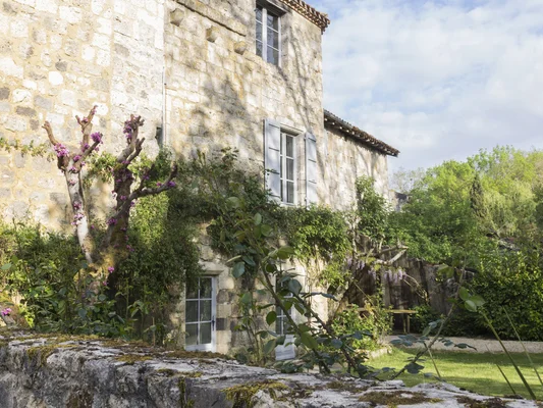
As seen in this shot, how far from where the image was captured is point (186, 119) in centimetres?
722

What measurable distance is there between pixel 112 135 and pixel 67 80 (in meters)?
0.76

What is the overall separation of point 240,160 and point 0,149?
361 cm

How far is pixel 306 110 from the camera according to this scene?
9642 millimetres

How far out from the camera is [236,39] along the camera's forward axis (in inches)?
324

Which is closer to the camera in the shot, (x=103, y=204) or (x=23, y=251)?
(x=23, y=251)

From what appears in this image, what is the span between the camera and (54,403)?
176 centimetres

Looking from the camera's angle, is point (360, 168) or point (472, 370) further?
point (360, 168)

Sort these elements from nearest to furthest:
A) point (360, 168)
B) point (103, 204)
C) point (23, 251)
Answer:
point (23, 251) < point (103, 204) < point (360, 168)

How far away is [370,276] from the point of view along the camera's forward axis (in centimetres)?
1064

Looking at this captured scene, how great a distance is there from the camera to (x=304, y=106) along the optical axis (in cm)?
960

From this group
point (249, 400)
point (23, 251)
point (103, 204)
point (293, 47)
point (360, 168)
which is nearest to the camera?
point (249, 400)

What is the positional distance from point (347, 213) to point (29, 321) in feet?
23.2

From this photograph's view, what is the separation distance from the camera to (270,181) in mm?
8461

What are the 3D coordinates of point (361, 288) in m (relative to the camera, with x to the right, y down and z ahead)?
(1.76, 1.65, 10.27)

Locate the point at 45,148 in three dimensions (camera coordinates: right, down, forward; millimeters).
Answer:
(-2401, -590, 5513)

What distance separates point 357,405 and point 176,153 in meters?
6.22

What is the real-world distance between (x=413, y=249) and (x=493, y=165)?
27282 mm

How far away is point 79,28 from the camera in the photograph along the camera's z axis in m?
5.89

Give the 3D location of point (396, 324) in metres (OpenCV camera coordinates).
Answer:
(3.11, 3.00, 13.00)

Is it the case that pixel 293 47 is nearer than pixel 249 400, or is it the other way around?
pixel 249 400

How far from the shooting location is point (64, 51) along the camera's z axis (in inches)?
226

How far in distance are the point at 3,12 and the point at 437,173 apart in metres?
39.2
